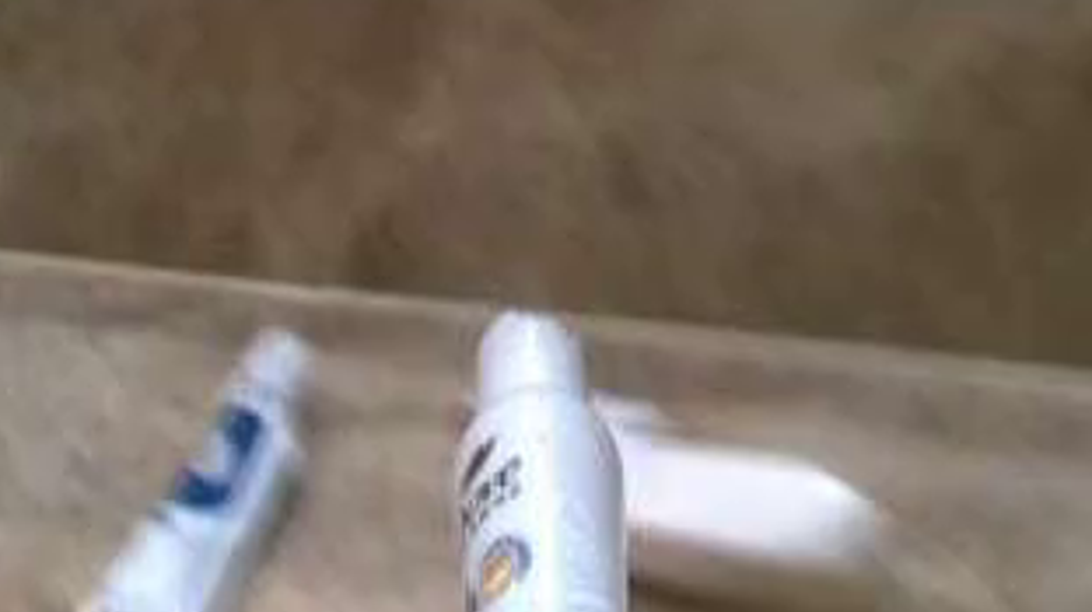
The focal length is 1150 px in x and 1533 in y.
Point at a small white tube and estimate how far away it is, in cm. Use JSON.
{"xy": [176, 578], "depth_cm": 40.4}
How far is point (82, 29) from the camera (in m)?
0.581
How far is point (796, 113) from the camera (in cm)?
45.4
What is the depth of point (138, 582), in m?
0.406
